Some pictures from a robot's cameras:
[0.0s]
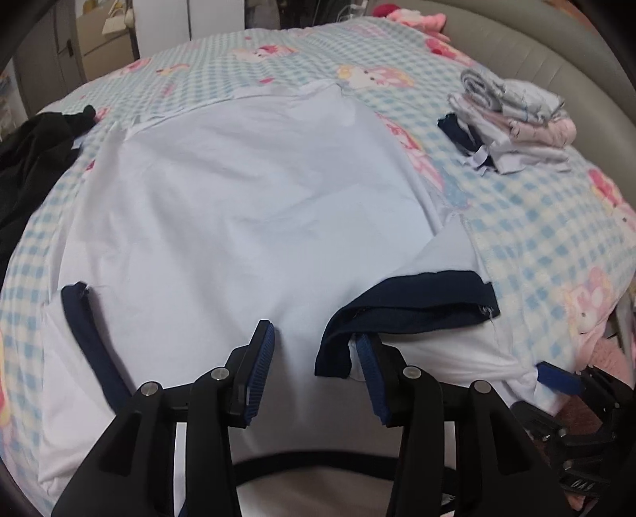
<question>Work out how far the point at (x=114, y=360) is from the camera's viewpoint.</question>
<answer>About 10.2 centimeters</answer>
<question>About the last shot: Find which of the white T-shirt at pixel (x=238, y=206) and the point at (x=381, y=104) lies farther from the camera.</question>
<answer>The point at (x=381, y=104)</answer>
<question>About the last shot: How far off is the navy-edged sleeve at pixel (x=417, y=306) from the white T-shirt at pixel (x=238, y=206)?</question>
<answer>About 13.6 centimeters</answer>
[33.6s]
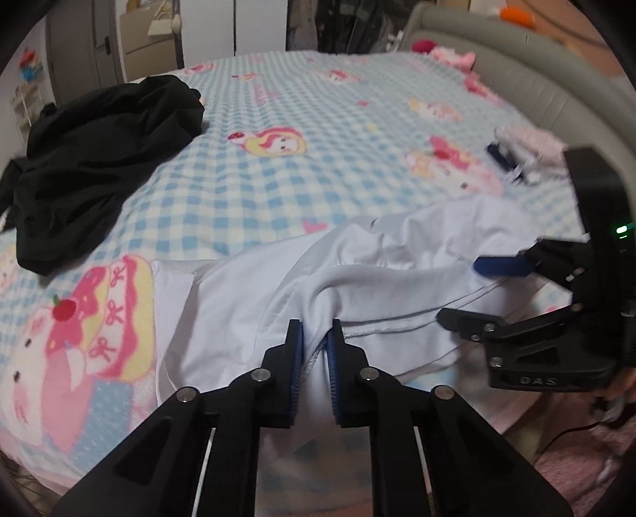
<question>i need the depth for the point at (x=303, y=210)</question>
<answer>About 23.8 centimeters</answer>
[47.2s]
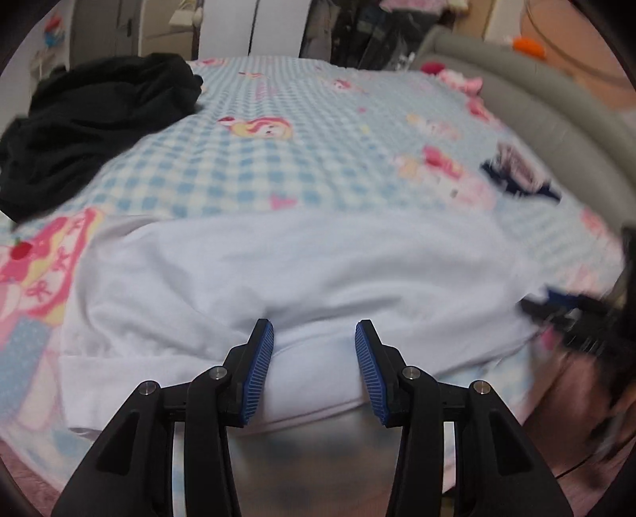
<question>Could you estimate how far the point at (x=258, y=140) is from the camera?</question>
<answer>About 26.8 centimeters</answer>
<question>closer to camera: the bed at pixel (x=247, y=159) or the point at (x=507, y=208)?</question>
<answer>The bed at pixel (x=247, y=159)</answer>
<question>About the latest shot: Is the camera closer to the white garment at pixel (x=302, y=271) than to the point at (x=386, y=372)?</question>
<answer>Nope</answer>
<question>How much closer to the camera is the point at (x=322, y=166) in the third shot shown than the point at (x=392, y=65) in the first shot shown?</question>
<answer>14.3 centimeters</answer>
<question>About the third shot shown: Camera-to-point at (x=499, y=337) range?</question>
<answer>About 13.8 centimeters</answer>
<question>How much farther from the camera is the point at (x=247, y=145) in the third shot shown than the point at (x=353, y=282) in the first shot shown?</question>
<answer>12.4 centimeters</answer>
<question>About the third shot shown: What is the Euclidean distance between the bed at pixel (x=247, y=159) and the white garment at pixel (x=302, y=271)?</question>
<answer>About 16.9 centimeters</answer>
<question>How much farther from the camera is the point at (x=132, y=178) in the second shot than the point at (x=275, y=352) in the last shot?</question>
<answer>12.8 centimeters</answer>
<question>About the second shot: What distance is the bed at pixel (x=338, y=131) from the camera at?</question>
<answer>About 36.5 centimeters</answer>
